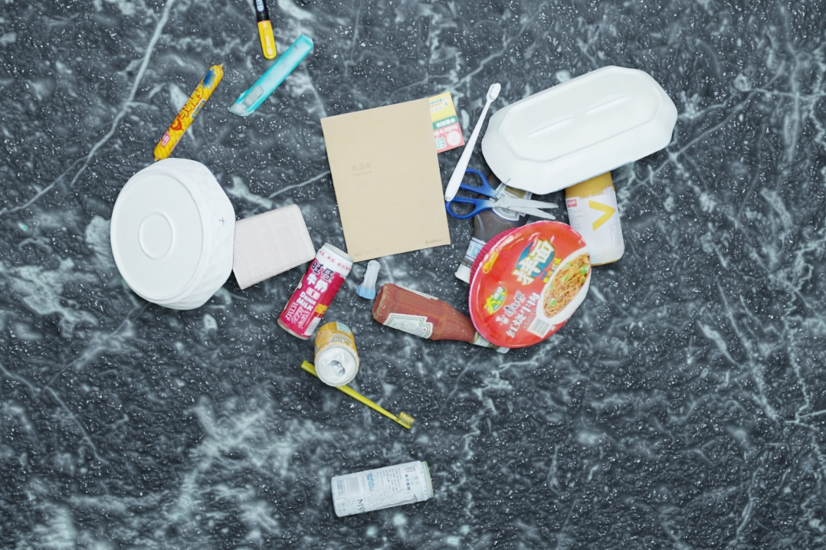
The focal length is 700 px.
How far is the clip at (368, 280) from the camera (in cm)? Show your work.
Endpoints: (373, 259), (365, 298)
Physical size ≈ 5.8 cm
Apparent size = √((373 − 365)² + (298 − 259)²) = 40 px
Distance from the camera = focal length × physical size / apparent size = 700 × 5.8 / 40 = 101.5 cm
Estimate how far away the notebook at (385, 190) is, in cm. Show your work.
Endpoints: (374, 108), (402, 253)
Physical size ≈ 20.7 cm
Apparent size = √((402 − 374)² + (253 − 108)²) = 148 px
Distance from the camera = focal length × physical size / apparent size = 700 × 20.7 / 148 = 97.9 cm
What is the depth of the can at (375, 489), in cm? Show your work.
Endpoints: (332, 498), (431, 478)
Physical size ≈ 15.0 cm
Apparent size = √((431 − 332)² + (498 − 478)²) = 101 px
Distance from the camera = focal length × physical size / apparent size = 700 × 15.0 / 101 = 104.0 cm
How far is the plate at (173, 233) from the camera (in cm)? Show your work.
Endpoints: (173, 158), (173, 309)
Physical size ≈ 20.0 cm
Apparent size = 309 − 158 = 151 px
Distance from the camera = focal length × physical size / apparent size = 700 × 20.0 / 151 = 92.7 cm
